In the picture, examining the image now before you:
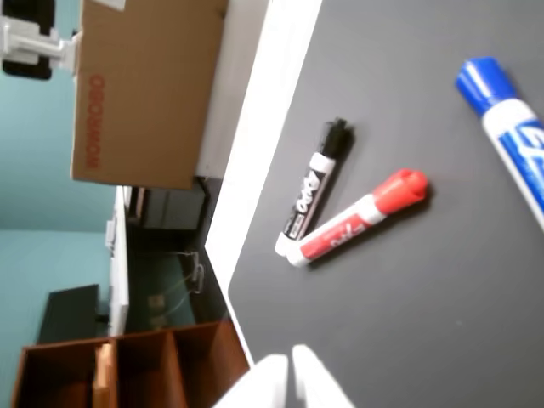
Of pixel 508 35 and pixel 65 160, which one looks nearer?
pixel 508 35

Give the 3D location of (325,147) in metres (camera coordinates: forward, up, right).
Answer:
(0.220, 0.045, 0.041)

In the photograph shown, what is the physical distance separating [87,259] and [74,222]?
0.449 metres

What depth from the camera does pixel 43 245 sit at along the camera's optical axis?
282.7 centimetres

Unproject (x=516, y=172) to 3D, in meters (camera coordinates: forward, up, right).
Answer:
(0.120, 0.014, 0.101)

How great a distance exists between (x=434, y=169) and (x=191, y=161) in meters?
0.607

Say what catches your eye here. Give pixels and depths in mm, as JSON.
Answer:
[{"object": "black marker", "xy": [314, 189], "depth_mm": 231}, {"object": "red marker", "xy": [357, 218], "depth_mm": 189}, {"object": "blue marker", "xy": [506, 128], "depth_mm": 123}]

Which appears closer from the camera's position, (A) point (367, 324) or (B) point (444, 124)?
(B) point (444, 124)

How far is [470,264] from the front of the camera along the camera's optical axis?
14.6 centimetres

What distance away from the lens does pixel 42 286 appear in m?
2.472

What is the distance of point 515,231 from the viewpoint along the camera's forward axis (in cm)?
13.1

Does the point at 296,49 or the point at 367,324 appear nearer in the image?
the point at 367,324

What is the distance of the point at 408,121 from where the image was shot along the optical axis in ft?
0.591

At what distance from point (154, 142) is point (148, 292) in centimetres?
236.2

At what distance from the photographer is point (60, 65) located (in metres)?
0.559

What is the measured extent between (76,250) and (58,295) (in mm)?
784

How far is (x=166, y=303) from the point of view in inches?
104.01

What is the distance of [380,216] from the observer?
18.1cm
